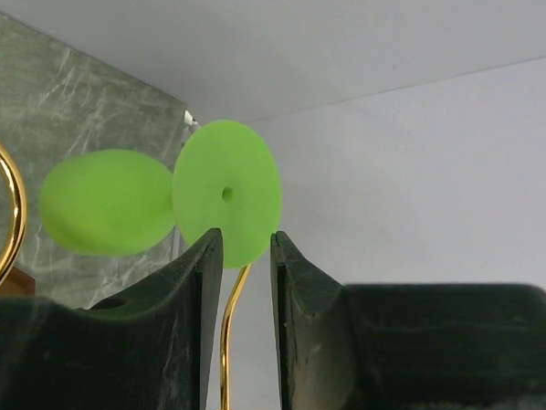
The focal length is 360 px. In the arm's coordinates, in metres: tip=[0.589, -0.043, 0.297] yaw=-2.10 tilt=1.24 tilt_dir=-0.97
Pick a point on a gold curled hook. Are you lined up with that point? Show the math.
Gold curled hook: pixel (19, 193)
Where the gripper would land if lowered straight down: (109, 235)
Error right in the image ~ -0.080 m
Error up in the image ~ 0.010 m
Image right, in the arm's axes = (cos(yaw), sin(yaw)) = (cos(-2.10), sin(-2.10)) = (-0.505, -0.863)
Image up, in the arm's axes = (-sin(yaw), cos(yaw)) = (0.863, -0.505)
Move = error right * image right + error up * image up = -0.080 * (-0.505, -0.863) + 0.010 * (0.863, -0.505) = (0.049, 0.064) m
New position = tip + move = (0.589, -0.043) + (0.049, 0.064) = (0.638, 0.021) m
Distance to move = sqrt(0.049**2 + 0.064**2) = 0.081 m
Lined up (within 0.02 m)? 0.081 >= 0.02, so no
